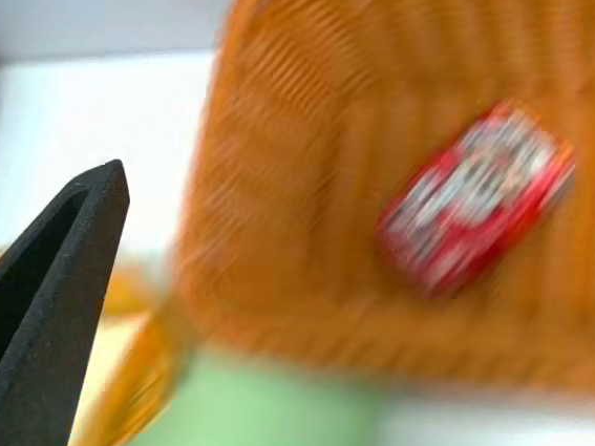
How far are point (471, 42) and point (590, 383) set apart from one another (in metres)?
0.186

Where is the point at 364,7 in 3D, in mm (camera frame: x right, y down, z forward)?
(34, -110, 345)

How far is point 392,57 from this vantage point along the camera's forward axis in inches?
14.48

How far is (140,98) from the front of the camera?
46.0 centimetres

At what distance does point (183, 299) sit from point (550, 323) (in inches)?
6.64

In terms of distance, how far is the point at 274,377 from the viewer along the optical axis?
36.6 centimetres

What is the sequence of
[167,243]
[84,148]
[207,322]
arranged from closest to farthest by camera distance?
1. [207,322]
2. [167,243]
3. [84,148]

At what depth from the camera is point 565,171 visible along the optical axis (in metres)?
0.300

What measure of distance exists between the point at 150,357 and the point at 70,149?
0.183 meters

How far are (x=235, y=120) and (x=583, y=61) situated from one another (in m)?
0.176

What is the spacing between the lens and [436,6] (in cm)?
33.2

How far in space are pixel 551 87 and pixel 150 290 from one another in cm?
23.4

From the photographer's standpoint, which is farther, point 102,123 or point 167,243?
point 102,123

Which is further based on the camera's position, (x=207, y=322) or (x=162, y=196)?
(x=162, y=196)

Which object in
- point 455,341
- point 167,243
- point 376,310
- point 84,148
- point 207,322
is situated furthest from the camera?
point 84,148

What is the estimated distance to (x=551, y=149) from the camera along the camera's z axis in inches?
11.89

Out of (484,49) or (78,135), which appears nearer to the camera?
(484,49)

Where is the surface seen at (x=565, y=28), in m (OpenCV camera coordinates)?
(0.128, -0.093, 0.322)

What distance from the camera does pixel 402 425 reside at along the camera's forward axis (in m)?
0.337

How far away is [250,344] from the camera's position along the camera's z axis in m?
0.284

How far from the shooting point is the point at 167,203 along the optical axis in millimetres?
425

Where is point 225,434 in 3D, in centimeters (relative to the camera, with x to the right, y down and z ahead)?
(-3.8, 11.3, 36.5)

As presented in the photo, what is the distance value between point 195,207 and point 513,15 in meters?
0.178
